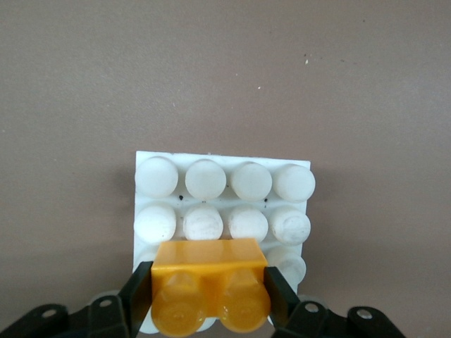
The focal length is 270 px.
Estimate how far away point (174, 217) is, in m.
0.18
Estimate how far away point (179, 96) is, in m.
0.19
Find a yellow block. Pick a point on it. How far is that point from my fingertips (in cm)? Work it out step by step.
Where the fingertips would meet: pixel (210, 275), depth ≈ 16.4 cm
Yellow block: pixel (202, 278), depth ≈ 14.3 cm
Ahead = object depth - fingertip depth = 14.3 - 16.4 = -2.1 cm
Right of the fingertips ≈ -0.3 cm
Down from the fingertips ≈ -0.6 cm
Distance = √(ahead² + right² + down²) = √((-2.1)² + (-0.3)² + (-0.6)²) = 2.2 cm
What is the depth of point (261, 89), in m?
0.20
